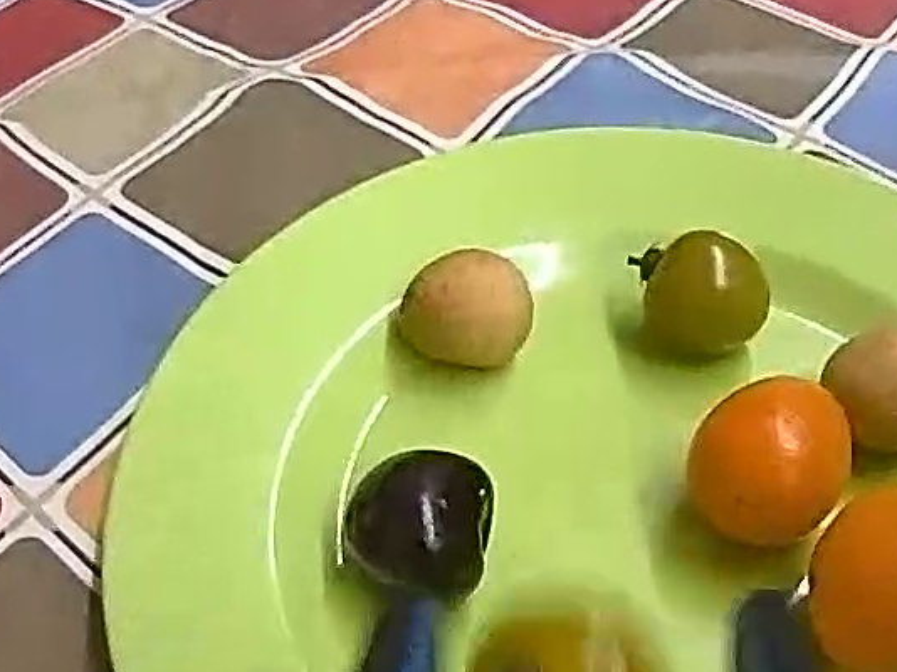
**Question:** On the horizontal interval spanning the centers of the dark purple fruit at (422, 526) and the green tomato at (702, 291), which end, right or left, is the green tomato at (702, 291) at?
**Answer:** Right

**Question:** In image pixel coordinates, with x growing rightward, does the dark purple fruit at (422, 526) have a smaller x value than the green tomato at (702, 291)?
**Answer:** Yes

**Question:** After flipping this image so left swaps with right, is the green plate at (246, 560) on the right or left?
**Answer:** Right

**Question:** Mirror this picture across its vertical midline: is the green plate at (246, 560) now left or right of centre?
**Answer:** Right

